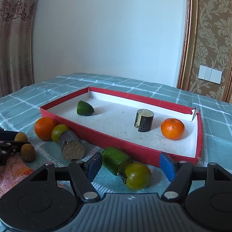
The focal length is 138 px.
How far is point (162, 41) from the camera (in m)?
0.769
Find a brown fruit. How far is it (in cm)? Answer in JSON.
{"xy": [21, 136], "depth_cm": 17.4}
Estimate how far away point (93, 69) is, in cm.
91.8
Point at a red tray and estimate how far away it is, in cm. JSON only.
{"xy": [132, 148], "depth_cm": 18.3}
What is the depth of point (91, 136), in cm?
20.7
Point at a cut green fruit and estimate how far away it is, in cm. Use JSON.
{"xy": [84, 108], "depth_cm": 28.5}
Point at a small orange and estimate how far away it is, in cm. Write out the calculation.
Pixel: (172, 128)
Endpoints: (168, 139), (176, 118)
Apparent size = √((176 - 168)² + (139 - 118)²) = 22 px
Physical size ≈ 4.0 cm
Depth = focal length × physical size / apparent size = 138 × 4.0 / 22 = 25.1 cm
